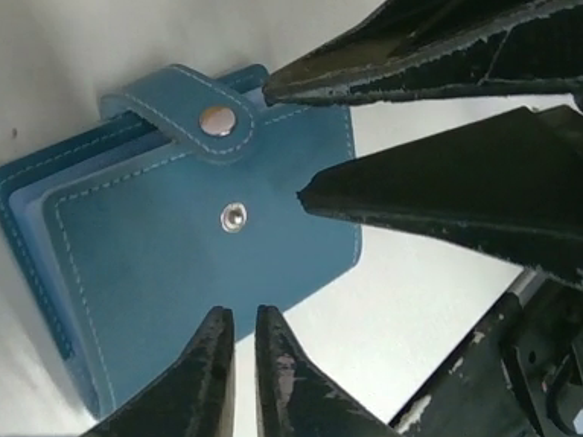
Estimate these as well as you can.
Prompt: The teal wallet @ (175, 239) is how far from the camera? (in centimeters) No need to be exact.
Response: 18 centimeters, roughly.

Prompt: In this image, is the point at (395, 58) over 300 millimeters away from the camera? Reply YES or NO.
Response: NO.

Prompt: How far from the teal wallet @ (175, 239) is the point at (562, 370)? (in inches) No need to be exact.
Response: approx 10 inches

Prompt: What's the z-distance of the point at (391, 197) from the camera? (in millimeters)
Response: It's 165 millimeters away.

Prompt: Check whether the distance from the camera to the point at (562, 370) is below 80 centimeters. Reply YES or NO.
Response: YES.

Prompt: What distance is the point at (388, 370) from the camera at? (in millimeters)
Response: It's roughly 274 millimeters from the lens.

